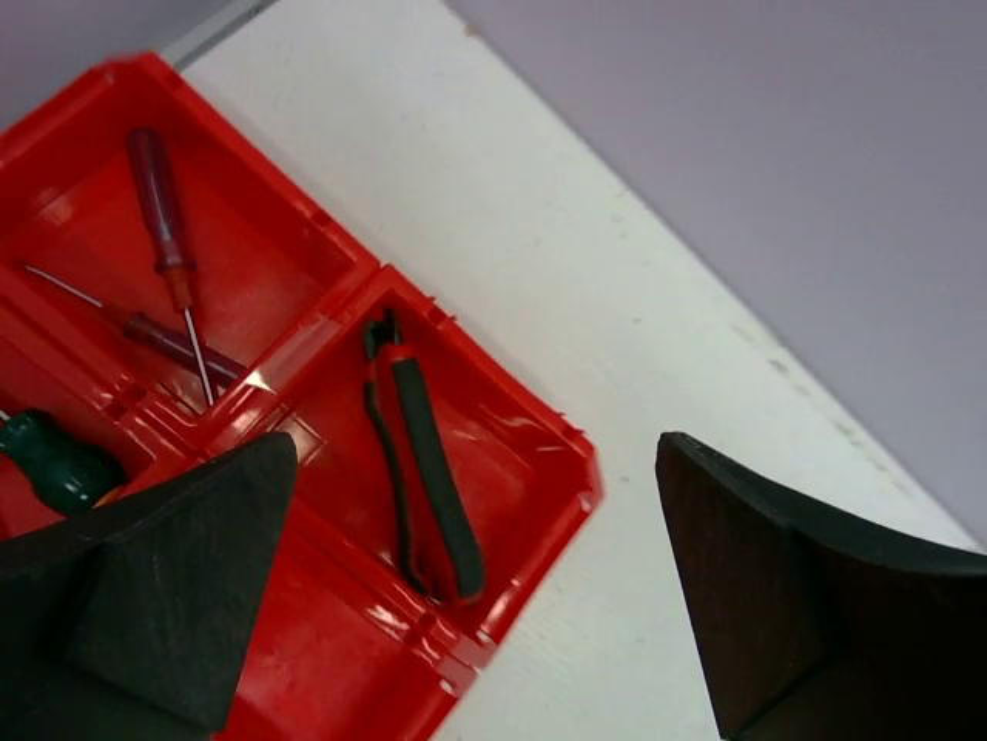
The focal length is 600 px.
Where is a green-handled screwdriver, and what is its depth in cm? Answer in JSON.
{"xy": [70, 471], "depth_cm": 27.1}
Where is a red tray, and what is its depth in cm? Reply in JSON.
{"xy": [358, 656], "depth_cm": 32.5}
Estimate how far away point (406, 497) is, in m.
0.313
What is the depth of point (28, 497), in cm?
28.7
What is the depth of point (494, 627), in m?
0.305
